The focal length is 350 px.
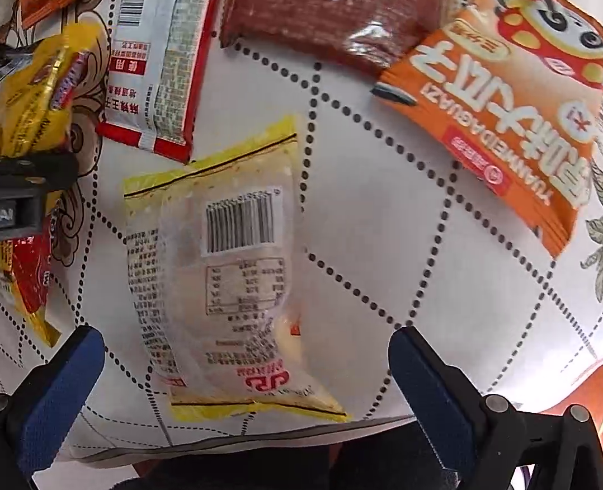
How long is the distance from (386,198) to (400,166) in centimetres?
1.6

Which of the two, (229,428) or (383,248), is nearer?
(383,248)

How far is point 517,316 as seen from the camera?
15.0 centimetres

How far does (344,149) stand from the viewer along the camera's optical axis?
0.149 meters

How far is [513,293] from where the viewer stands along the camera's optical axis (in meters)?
0.148

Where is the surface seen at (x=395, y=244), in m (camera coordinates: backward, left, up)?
(-0.154, -0.043, 0.000)

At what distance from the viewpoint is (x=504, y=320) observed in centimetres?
15.2

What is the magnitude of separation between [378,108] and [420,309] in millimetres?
95

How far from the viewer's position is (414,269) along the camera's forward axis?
15.5cm

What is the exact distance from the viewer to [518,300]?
0.149 meters

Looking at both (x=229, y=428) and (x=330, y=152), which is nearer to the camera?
(x=330, y=152)

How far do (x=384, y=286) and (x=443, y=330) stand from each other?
0.039 metres

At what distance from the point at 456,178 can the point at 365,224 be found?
0.047m

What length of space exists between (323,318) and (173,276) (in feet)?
0.261

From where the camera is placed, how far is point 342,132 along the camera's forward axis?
14.8 centimetres

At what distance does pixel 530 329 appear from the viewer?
15.0cm

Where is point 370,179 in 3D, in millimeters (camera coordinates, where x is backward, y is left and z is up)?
(-150, -31, 28)

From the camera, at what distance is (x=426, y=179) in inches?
5.73

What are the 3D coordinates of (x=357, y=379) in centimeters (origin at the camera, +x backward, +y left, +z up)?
(-17.4, -3.2, -7.1)

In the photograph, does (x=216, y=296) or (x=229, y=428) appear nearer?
(x=216, y=296)

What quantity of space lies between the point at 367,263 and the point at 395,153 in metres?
0.052
